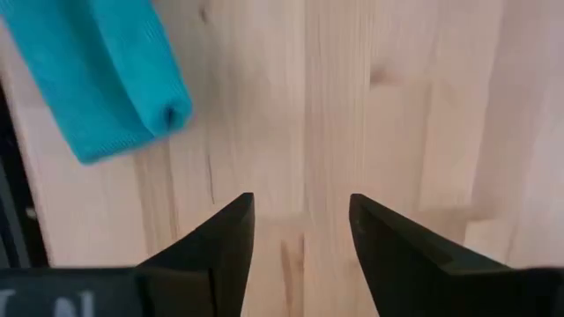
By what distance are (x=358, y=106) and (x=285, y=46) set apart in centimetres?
6.5

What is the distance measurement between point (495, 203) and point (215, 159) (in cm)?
22.9

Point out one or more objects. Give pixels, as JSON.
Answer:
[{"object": "towel", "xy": [97, 70]}]

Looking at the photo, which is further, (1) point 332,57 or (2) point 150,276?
(1) point 332,57

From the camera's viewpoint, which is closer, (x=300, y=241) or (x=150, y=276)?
(x=150, y=276)

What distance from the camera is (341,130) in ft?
0.667

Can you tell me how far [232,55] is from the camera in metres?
0.182

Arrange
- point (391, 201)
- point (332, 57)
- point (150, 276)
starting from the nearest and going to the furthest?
point (150, 276) → point (332, 57) → point (391, 201)

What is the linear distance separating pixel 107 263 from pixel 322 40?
22.2 cm

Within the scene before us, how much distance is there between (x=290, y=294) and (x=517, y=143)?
0.713 ft

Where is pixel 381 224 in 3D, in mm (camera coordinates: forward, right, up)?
(79, 27, -18)

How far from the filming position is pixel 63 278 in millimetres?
36

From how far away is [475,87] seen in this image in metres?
0.206

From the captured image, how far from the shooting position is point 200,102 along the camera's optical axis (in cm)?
18.8

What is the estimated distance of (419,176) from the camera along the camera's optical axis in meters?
0.220

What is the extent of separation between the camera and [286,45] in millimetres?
184

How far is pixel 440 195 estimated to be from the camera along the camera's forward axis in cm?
22.7

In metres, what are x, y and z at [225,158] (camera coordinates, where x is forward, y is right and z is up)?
(0.200, -0.040, 0.001)
